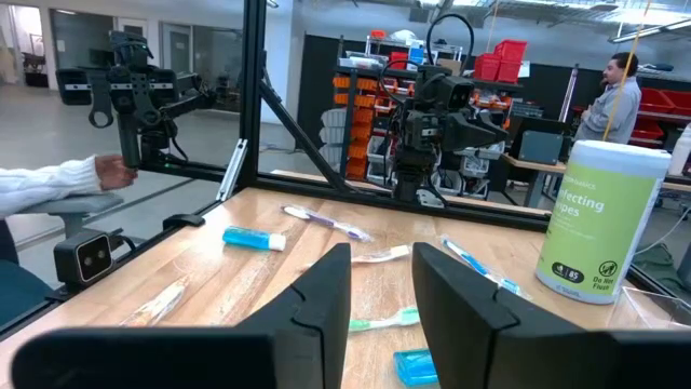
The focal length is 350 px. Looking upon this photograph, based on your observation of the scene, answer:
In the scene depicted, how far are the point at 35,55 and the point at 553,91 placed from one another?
22.463 feet

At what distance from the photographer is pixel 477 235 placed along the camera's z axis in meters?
0.681

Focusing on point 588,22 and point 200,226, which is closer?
point 200,226

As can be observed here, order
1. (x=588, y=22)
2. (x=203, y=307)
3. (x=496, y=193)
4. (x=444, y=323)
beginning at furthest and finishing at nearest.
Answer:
(x=588, y=22)
(x=496, y=193)
(x=203, y=307)
(x=444, y=323)

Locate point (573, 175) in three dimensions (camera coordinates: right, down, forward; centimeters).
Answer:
(30.6, -2.9, 47.2)

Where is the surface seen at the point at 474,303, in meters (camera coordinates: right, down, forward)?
(0.024, 0.020, 0.067)

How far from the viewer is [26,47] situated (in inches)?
177.83

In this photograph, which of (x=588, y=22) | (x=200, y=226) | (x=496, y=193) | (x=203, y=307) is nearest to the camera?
(x=203, y=307)

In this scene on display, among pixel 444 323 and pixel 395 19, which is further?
pixel 395 19

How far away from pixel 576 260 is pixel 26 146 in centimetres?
446.7

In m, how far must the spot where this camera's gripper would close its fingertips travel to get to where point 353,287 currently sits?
0.354

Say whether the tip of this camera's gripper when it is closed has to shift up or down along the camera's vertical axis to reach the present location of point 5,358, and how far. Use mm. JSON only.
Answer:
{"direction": "down", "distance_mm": 112}

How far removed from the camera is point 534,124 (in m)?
2.256

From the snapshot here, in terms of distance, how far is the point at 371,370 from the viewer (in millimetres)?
320

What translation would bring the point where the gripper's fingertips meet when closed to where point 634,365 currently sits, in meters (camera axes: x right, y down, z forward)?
(0.019, -0.001, -0.073)

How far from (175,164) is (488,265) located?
28.10 inches

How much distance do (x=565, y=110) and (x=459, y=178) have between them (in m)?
3.177

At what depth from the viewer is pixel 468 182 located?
243.8cm

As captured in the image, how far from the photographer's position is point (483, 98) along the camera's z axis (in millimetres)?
2324

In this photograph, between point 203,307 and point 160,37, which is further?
point 160,37

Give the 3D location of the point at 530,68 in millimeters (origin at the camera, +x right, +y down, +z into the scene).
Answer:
(2435, -1713, 4640)

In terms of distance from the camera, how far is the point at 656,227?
10.645 feet

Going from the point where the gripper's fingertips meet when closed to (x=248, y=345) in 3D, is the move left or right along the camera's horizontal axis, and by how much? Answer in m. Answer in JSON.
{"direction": "left", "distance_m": 0.021}

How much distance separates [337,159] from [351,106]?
45.2 centimetres

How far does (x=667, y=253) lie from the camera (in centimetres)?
269.0

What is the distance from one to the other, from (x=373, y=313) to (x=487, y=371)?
1.170ft

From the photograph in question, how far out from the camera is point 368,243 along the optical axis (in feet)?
1.907
